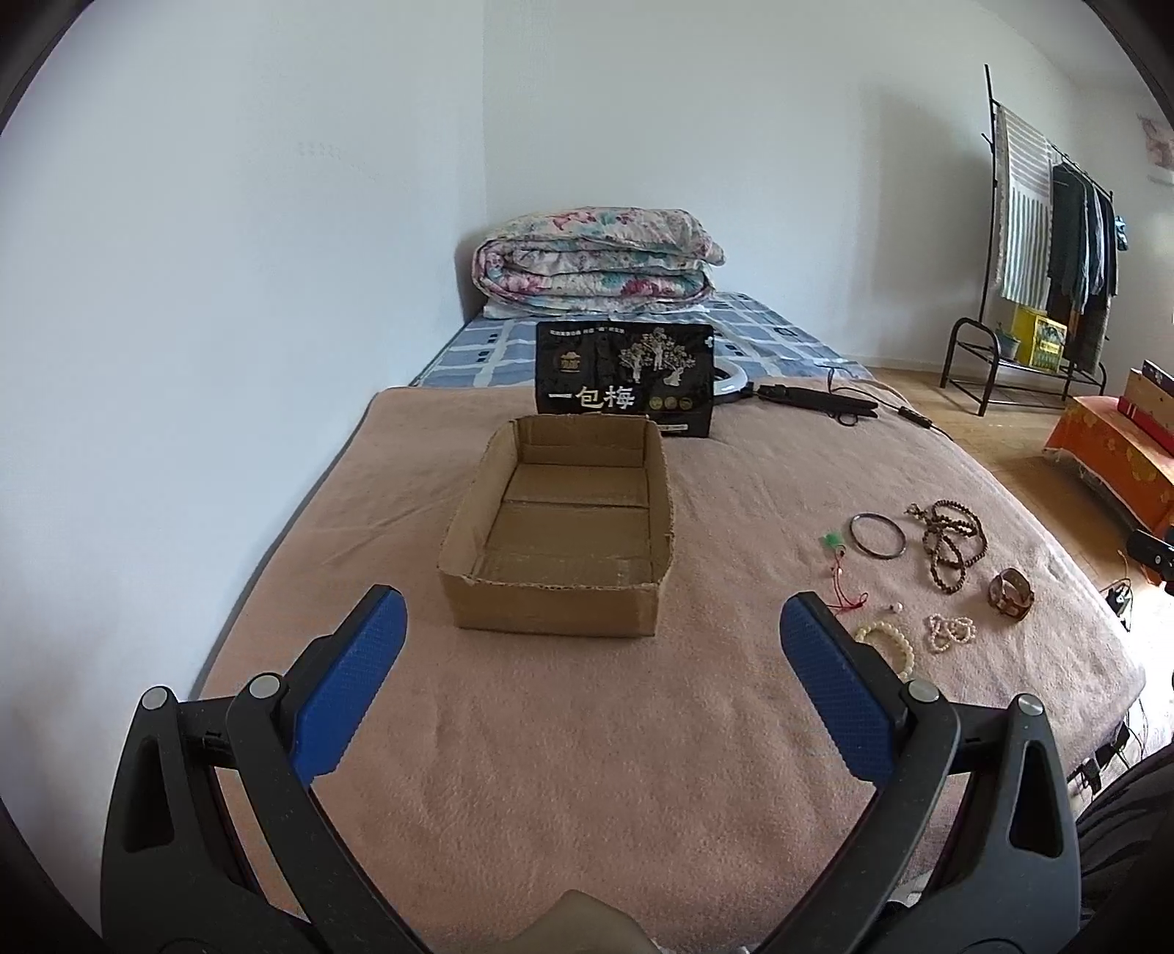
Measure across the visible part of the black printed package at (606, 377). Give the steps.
Actual span ≈ 23.5 cm
Edge pixels: (535, 375), (713, 380)
Span in pixels = √((713 - 535)² + (380 - 375)²) = 178 px
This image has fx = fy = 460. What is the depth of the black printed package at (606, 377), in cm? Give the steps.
Distance = focal length · actual span / span in pixels = 460 · 23.5 / 178 = 60.7 cm
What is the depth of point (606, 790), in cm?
22.6
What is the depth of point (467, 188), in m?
1.221
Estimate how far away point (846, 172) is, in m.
1.439
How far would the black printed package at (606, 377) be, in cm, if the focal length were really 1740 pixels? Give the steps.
Distance = focal length · actual span / span in pixels = 1740 · 23.5 / 178 = 229.7 cm
